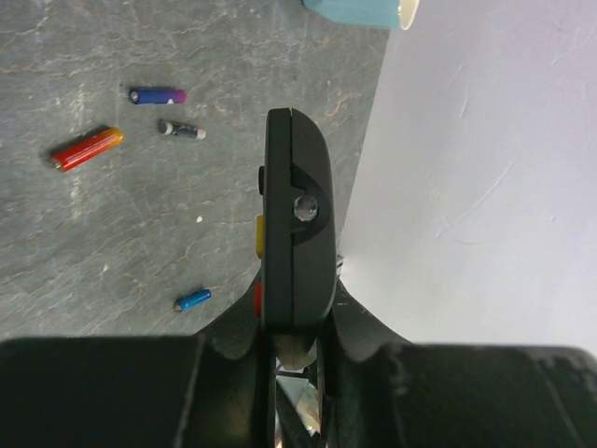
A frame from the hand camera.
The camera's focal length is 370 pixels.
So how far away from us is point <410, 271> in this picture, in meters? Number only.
0.774
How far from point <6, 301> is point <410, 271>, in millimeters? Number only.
694
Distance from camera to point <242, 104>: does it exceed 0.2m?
Yes.
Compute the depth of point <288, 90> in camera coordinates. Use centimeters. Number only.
41.9
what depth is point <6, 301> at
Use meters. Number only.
0.207
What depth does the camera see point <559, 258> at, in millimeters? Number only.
664
